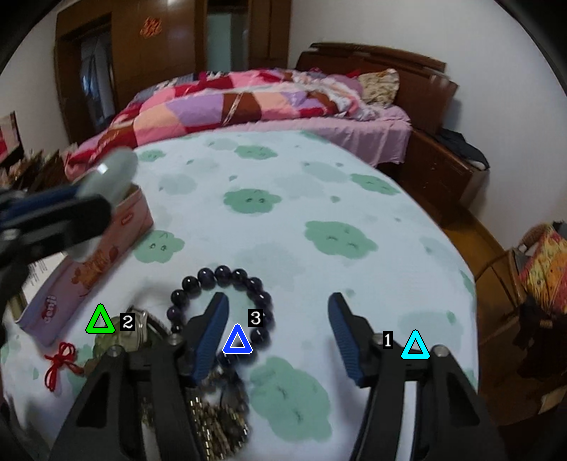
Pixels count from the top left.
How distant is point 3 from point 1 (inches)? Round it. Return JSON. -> {"estimate_in": 5}
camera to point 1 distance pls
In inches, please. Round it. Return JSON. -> {"estimate_in": 5}
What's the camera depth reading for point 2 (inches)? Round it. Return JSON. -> {"estimate_in": 5}
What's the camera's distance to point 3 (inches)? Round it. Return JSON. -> {"estimate_in": 5}
